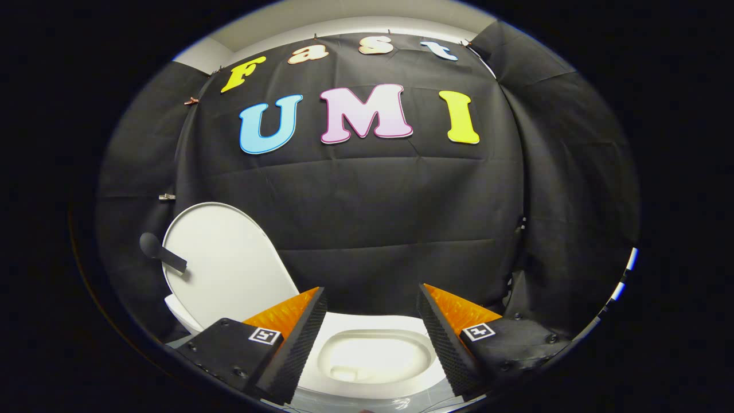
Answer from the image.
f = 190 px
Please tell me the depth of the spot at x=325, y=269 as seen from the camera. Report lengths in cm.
roughly 75.6 cm
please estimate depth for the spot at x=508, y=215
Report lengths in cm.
roughly 74.1 cm
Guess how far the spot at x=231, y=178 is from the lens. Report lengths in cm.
roughly 67.8 cm
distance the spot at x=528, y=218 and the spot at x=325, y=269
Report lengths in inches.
roughly 41.6 in
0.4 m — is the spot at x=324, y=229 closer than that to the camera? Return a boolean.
false
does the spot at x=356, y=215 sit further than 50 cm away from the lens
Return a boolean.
true
